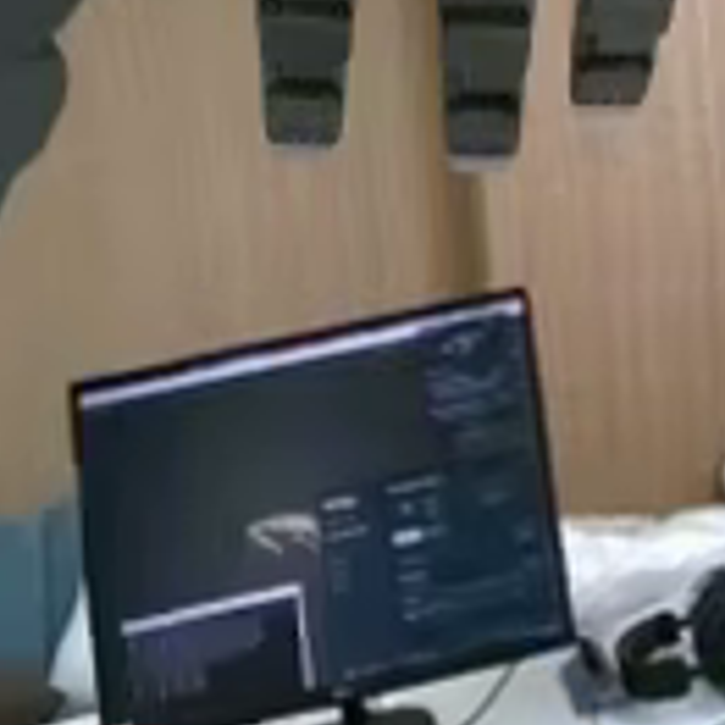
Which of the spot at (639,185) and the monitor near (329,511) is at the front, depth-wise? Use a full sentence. Comparing how far the spot at (639,185) and the monitor near (329,511) are from the camera, the nearer is the monitor near (329,511).
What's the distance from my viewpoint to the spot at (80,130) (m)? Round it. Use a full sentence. The picture puts the spot at (80,130) at a depth of 2.6 metres.
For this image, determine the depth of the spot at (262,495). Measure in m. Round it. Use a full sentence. The spot at (262,495) is at a depth of 0.9 metres.
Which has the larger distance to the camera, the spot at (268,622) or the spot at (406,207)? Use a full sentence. Of the two, the spot at (268,622) and the spot at (406,207), the farther is the spot at (406,207).
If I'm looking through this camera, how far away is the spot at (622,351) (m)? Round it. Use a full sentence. From the viewpoint of this photo, the spot at (622,351) is 2.5 metres away.
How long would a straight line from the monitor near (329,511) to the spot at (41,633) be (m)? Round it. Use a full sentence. The vector from the monitor near (329,511) to the spot at (41,633) has a length of 1.7 metres.
